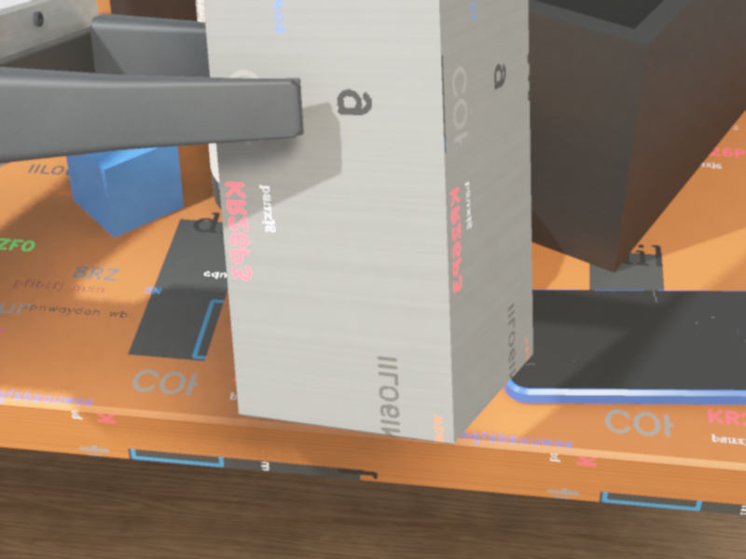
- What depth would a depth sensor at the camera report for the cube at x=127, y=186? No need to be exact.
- about 0.65 metres
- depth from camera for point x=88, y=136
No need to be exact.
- about 0.37 metres
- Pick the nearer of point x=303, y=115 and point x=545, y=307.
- point x=303, y=115
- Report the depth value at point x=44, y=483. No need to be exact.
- about 1.40 metres
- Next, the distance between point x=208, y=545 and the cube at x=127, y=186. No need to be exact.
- about 0.75 metres
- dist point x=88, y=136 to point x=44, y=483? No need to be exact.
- about 1.09 metres
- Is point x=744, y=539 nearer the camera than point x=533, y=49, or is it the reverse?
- point x=533, y=49
